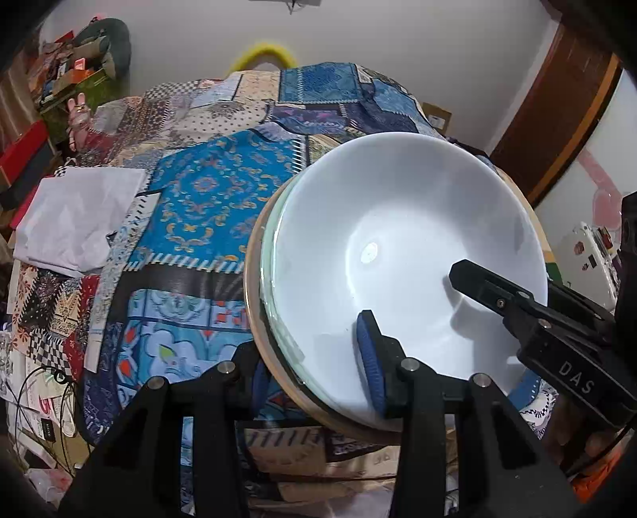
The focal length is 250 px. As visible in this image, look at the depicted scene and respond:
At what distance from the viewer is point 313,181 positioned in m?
0.10

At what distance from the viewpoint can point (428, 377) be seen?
2.64 inches

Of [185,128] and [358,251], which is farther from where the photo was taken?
[185,128]

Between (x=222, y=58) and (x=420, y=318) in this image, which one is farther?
(x=222, y=58)

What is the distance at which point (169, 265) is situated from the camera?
213 mm

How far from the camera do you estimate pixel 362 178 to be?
0.412ft

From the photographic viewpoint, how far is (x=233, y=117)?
0.49m

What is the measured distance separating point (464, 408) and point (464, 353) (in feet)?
0.24

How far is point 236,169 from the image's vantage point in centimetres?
31.7

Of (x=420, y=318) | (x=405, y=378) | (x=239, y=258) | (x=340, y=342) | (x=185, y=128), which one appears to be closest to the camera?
(x=405, y=378)

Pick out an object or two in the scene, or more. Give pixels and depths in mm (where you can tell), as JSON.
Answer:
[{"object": "white bowl", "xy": [398, 239], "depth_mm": 142}, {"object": "clear glass dish", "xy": [275, 287]}, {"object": "tan-rimmed plate", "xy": [255, 319], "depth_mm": 86}]

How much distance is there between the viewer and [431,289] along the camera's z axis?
0.14m

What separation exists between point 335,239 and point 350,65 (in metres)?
0.83

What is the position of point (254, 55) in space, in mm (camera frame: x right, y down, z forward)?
(-386, -1215, 1058)

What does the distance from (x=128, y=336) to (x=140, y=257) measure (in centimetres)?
9.6

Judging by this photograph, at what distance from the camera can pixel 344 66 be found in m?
0.64

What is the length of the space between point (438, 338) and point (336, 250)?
0.264 feet

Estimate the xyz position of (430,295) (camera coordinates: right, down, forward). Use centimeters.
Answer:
(6.7, 2.3, 13.5)
